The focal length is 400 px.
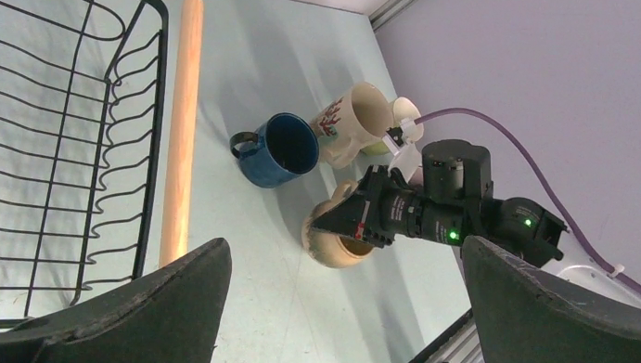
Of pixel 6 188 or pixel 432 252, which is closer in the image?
pixel 6 188

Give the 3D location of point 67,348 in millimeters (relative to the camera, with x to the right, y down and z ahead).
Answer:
(-40, 27, 65)

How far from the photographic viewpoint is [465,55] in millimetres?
828

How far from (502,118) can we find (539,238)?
0.47 meters

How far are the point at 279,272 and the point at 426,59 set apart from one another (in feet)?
1.95

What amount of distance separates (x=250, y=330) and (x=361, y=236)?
195mm

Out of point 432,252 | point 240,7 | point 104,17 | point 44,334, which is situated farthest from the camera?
point 432,252

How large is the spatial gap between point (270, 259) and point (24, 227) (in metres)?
0.28

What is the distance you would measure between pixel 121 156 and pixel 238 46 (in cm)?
27.2

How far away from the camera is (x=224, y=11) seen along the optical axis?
0.66m

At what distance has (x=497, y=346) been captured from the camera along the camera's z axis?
0.11 m

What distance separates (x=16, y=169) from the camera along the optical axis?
1.392ft

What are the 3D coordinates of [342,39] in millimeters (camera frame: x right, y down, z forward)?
(48, -296, 842)

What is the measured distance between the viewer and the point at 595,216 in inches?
27.51

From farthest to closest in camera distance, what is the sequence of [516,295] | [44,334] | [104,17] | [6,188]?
[104,17]
[6,188]
[516,295]
[44,334]

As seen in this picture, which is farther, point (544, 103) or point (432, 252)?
point (432, 252)

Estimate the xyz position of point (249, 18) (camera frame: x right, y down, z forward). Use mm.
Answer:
(-118, -275, 694)

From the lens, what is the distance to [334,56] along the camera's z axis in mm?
807

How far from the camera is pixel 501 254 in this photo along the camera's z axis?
111mm

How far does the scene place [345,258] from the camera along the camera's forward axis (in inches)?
22.29

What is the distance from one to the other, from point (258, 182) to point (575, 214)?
595 mm

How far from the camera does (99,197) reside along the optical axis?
0.47 m

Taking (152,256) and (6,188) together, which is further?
(152,256)
